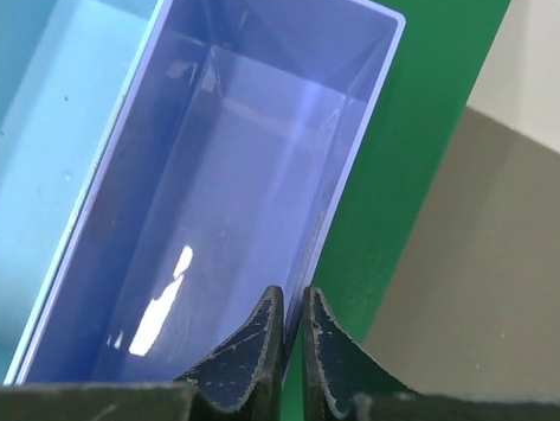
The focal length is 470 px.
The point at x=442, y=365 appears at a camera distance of 29.4 cm.
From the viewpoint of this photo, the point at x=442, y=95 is 21.9 cm away.
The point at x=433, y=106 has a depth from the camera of 21.9 cm.
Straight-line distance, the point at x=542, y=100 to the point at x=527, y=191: 6.5 cm.
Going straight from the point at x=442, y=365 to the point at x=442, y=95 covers 17.6 cm.
